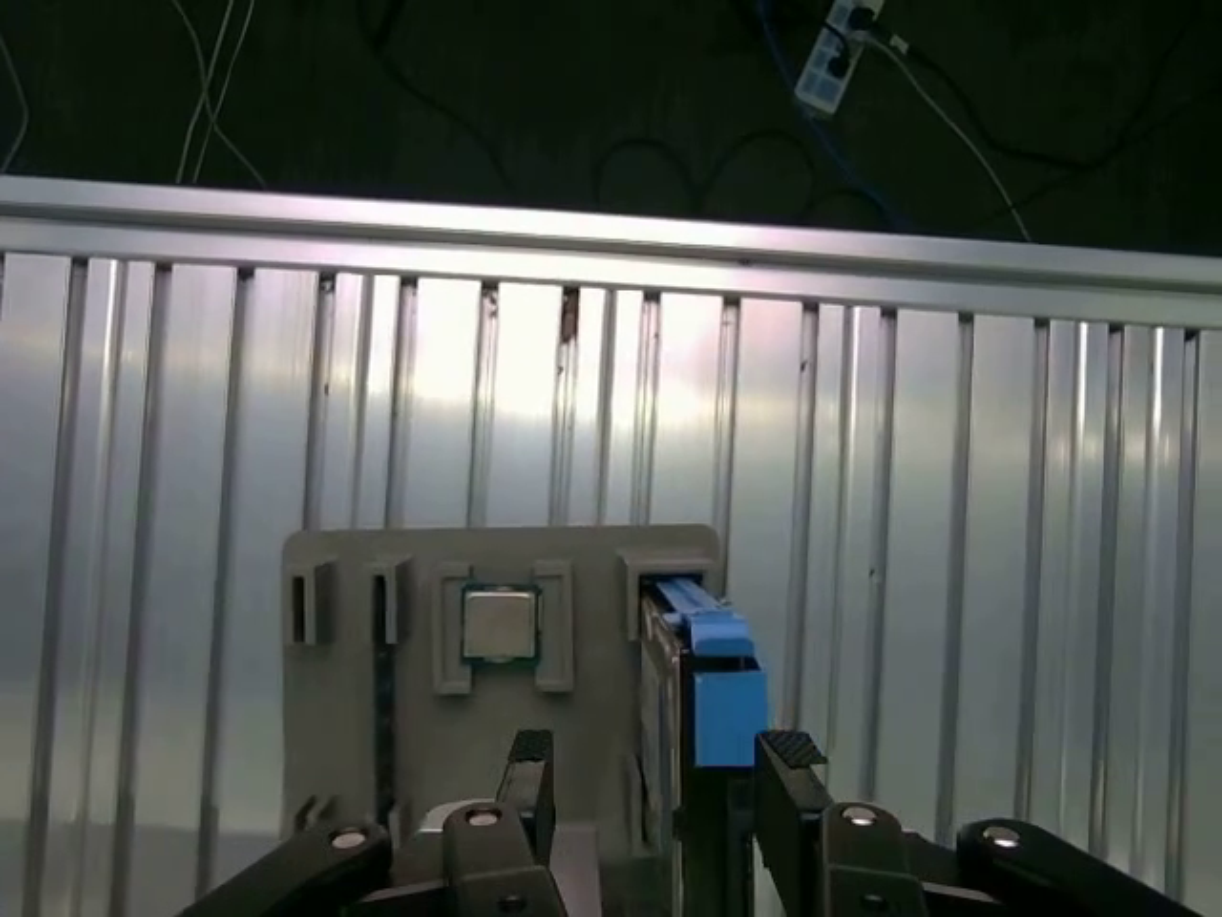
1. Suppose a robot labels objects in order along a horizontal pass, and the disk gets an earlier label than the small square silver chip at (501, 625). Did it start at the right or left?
right
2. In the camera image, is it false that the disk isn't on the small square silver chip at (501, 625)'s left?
no
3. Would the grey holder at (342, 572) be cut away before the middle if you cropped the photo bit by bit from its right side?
no
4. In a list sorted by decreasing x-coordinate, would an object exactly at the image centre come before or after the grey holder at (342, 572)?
before
